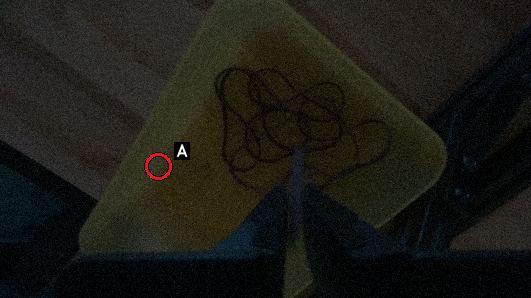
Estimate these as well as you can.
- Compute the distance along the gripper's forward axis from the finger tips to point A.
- Around 3.9 in forward.
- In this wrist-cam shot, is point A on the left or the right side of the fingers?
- That's left.
